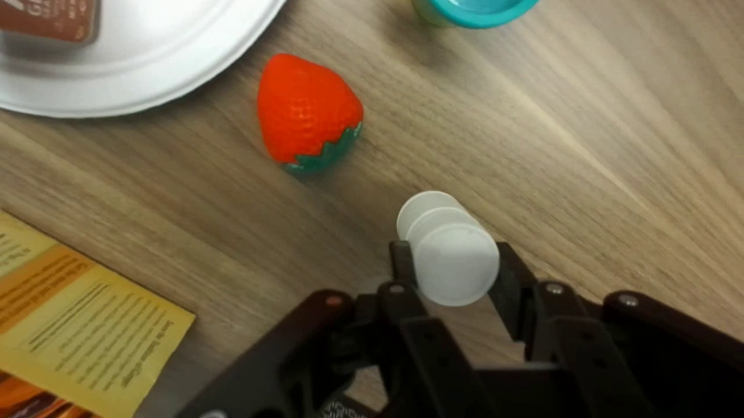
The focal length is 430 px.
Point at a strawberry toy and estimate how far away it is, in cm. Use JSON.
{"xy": [308, 107], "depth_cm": 16.8}
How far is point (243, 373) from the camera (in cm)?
9.1
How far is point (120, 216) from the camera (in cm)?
21.6
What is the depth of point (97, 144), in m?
0.205
